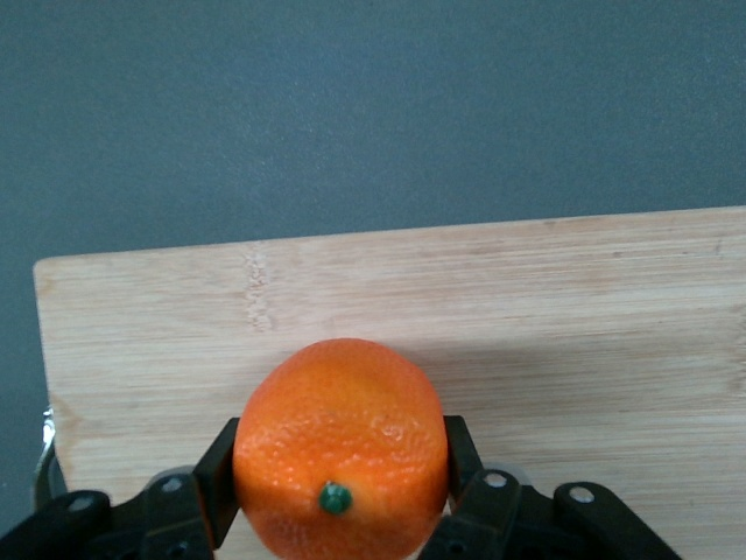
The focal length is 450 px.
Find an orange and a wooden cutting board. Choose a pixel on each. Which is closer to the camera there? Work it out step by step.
Orange: pixel (340, 452), depth ~ 11.9 cm
Wooden cutting board: pixel (584, 338), depth ~ 16.7 cm
Compare the depths: 11.9 < 16.7
Answer: orange
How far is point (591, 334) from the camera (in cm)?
16.7
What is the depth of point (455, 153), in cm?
17.9
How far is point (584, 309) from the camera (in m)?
0.167
